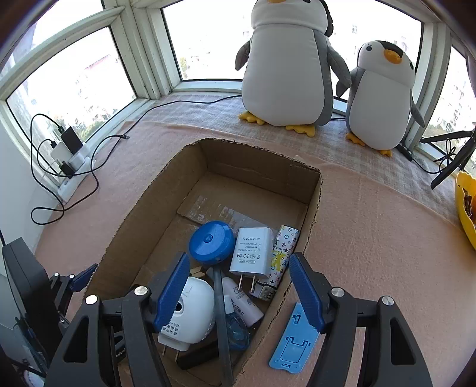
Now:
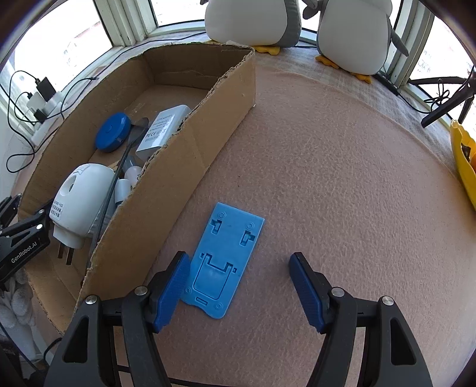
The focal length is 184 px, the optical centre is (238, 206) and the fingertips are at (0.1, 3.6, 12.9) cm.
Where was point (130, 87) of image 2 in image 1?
[187, 176]
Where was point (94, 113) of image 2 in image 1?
[156, 206]
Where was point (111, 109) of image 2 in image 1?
[171, 200]
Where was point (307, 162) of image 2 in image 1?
[351, 261]
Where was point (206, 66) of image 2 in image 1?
[268, 170]
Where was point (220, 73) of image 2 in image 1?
[283, 180]
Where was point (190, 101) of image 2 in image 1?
[257, 209]
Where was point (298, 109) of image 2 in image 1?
[342, 210]
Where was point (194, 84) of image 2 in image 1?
[251, 181]
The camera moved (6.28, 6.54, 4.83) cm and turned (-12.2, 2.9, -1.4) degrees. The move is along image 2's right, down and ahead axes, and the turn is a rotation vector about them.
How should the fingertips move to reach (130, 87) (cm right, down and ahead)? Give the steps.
Same point in image 1: (187, 176)
Lens distortion: too large to triangulate
Depth by eye ≈ 17.0 cm
Right of the camera ≈ -14.1 cm
Down from the camera ≈ -15.5 cm
Offset = (right, down, depth) - fingertips = (-14.1, -15.5, 17.0) - (0.1, 3.6, 12.9) = (-14.2, -19.1, 4.1) cm
Between the fingers? no
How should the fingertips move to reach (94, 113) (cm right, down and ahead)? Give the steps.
Same point in image 1: (156, 206)
Lens distortion: too large to triangulate
Depth by eye ≈ 14.6 cm
Right of the camera ≈ -17.1 cm
Down from the camera ≈ -11.0 cm
Offset = (right, down, depth) - fingertips = (-17.1, -11.0, 14.6) - (0.1, 3.6, 12.9) = (-17.2, -14.6, 1.7) cm
Between the fingers? no
